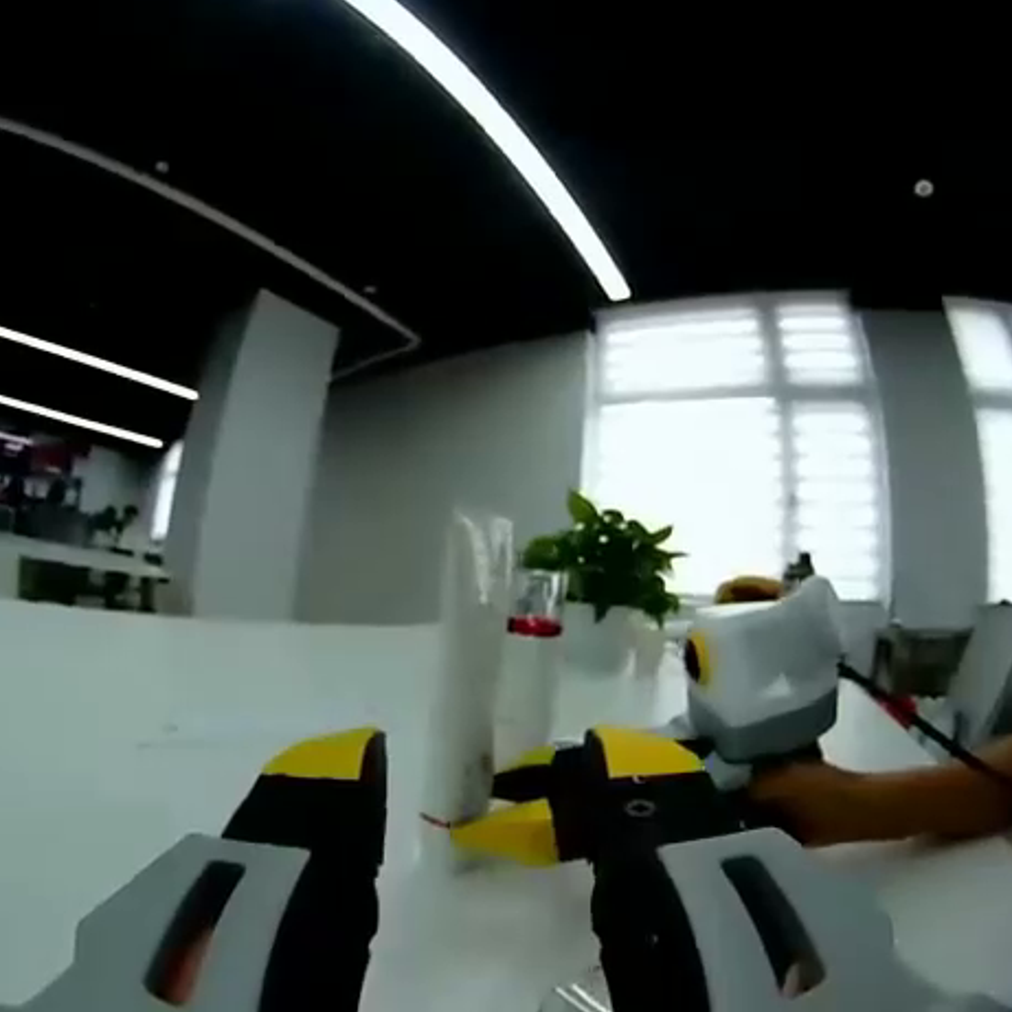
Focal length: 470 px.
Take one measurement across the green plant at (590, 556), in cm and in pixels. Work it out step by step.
Actual span: about 31.2 cm
Edges: (538, 536), (667, 586)
Span in pixels = sqrt((667 - 538)^2 + (586 - 536)^2) = 138 px
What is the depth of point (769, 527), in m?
2.002
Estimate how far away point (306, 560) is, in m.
3.847
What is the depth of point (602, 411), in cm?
263.0
